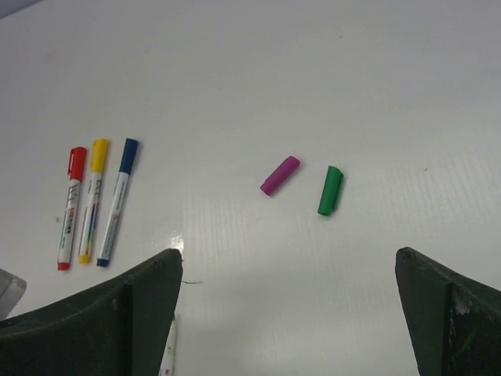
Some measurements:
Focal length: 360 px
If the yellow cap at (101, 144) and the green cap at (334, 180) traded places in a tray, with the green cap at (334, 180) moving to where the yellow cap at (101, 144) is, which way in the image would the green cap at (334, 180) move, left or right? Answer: left
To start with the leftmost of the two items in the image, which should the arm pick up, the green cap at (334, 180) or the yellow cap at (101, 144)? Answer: the yellow cap
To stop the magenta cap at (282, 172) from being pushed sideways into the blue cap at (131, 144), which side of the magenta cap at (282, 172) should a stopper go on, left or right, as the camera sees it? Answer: left
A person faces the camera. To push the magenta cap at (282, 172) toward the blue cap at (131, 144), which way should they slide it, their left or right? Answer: right
